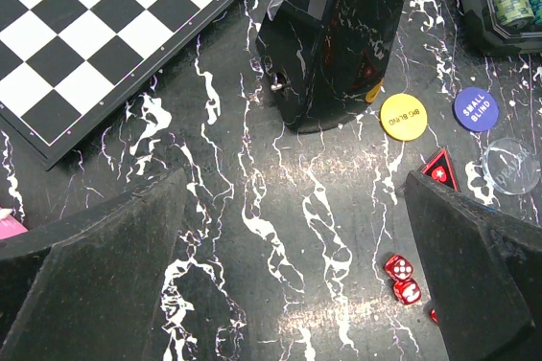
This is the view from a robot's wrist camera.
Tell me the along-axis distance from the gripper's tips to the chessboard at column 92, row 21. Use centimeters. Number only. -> 21.3
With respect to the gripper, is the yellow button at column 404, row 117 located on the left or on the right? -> right
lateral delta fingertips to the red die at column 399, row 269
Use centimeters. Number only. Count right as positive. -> 8.8
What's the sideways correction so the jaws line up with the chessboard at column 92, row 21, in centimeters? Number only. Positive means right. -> -18.7
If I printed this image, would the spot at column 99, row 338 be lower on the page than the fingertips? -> yes
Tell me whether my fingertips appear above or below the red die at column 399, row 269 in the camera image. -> above
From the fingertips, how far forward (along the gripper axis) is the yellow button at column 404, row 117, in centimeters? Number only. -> 17.0
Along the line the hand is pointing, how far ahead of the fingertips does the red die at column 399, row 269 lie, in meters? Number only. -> 0.037
